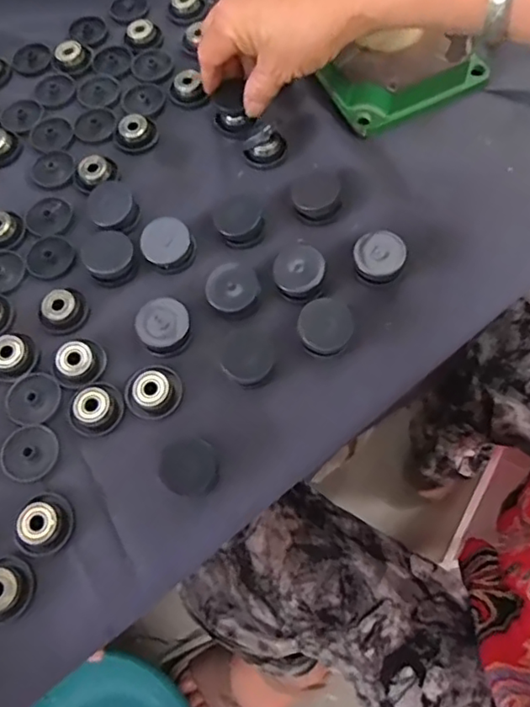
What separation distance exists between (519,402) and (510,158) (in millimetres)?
192

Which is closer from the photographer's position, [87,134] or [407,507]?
[87,134]

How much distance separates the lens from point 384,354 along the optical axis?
368mm

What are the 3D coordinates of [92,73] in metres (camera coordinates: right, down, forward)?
(-0.141, -0.229, 0.472)

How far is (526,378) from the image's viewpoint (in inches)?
17.78

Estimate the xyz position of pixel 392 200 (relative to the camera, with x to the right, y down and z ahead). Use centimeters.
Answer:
(9.0, -10.7, 40.5)

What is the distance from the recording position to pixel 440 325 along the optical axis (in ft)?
1.24

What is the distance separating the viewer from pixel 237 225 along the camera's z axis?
1.270 ft

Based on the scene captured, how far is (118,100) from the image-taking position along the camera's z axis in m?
0.46

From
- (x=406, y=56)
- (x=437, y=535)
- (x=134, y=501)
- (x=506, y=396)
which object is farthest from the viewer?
(x=437, y=535)

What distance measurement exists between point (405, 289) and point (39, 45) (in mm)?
375

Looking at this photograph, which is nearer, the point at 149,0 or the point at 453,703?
the point at 453,703

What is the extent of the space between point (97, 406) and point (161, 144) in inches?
8.40

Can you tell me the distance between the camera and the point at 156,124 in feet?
1.48

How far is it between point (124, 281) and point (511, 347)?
0.970 feet

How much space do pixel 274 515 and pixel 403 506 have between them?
45.1 cm

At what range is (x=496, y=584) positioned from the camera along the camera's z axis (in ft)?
1.41

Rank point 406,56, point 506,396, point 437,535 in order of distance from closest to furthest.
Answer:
point 406,56
point 506,396
point 437,535

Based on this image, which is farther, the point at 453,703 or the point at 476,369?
the point at 476,369

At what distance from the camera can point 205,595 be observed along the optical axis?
0.40m

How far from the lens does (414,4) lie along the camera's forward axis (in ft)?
1.05

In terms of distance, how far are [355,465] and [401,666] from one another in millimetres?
432

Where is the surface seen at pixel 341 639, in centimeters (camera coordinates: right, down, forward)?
(5.0, 18.7, 38.5)
